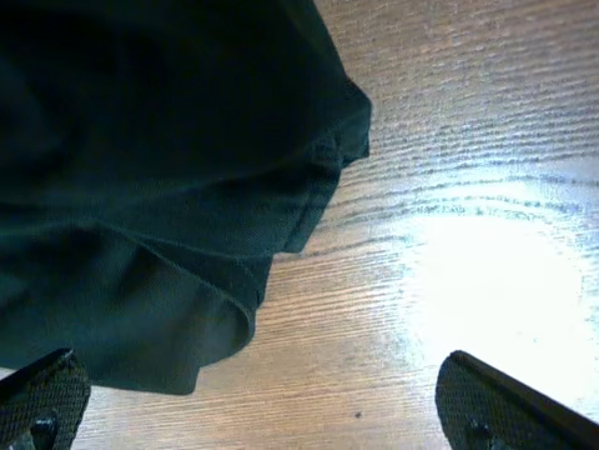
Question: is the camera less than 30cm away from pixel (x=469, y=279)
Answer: Yes

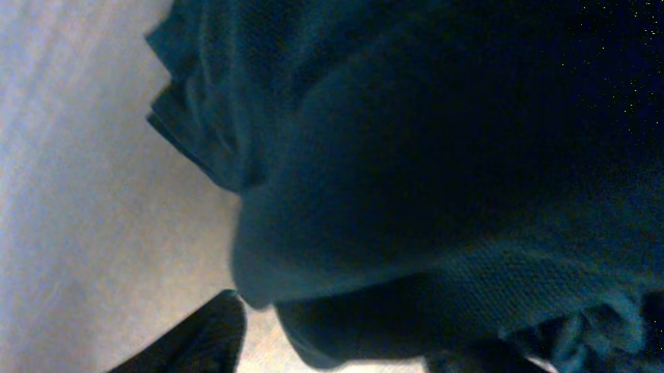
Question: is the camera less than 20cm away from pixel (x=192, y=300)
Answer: No

